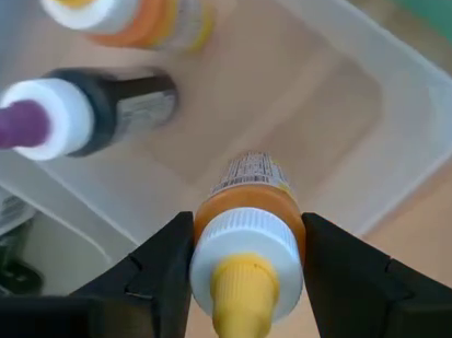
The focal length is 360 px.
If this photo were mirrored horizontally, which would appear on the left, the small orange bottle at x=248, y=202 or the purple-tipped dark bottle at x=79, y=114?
the small orange bottle
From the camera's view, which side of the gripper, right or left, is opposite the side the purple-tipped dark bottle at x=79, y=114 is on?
right
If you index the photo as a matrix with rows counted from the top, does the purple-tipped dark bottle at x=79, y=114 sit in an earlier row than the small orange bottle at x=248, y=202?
yes
